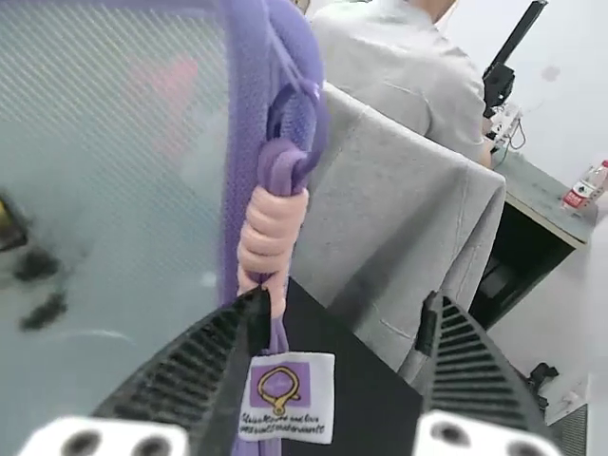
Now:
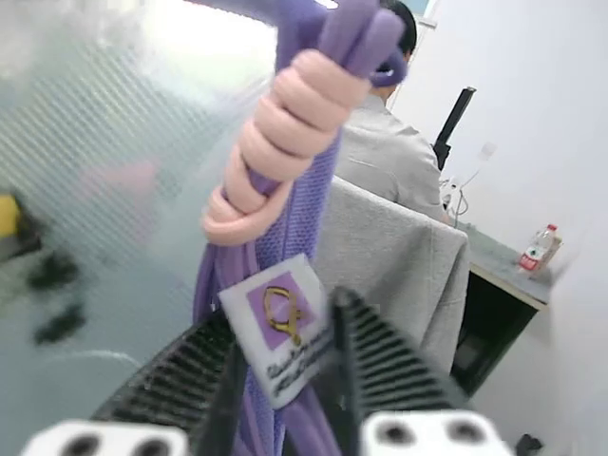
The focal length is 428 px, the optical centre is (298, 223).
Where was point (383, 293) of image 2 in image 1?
[409, 230]
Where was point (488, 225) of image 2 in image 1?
[538, 156]
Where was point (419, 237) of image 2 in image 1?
[453, 177]
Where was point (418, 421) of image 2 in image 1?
on the gripper
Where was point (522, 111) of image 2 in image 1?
[594, 30]
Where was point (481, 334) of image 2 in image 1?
[512, 266]
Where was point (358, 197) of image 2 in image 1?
[393, 133]
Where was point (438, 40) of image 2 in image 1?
out of view
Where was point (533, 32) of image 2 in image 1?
out of view
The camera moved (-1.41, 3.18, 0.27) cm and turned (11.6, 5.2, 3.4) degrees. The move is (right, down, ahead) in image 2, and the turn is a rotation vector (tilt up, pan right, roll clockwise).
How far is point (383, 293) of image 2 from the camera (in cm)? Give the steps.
Same point in image 1: (409, 230)
Lens distortion: small
With the camera's turn undone = (409, 230) rotated by (-11.6, -5.2, -3.4) degrees = (373, 312)
Disparity in y = 312 - 293 = 19 px
Pixels from centre = 312 - 223 = 89 px
Depth = (focal length × move down - pixels from centre × move ahead) / disparity = (428 × 3.18 - 89 × 0.27) / 19 = (1361.04 - 24.03) / 19 = 1337.01 / 19 = 70.4 cm
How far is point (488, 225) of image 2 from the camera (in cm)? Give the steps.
Same point in image 1: (538, 156)
Lens distortion: small
With the camera's turn undone = (538, 156) rotated by (-11.6, -5.2, -3.4) degrees = (485, 232)
Disparity in y = 232 - 225 = 7 px, too small to triangulate
Estimated depth ≈ 188.8 cm
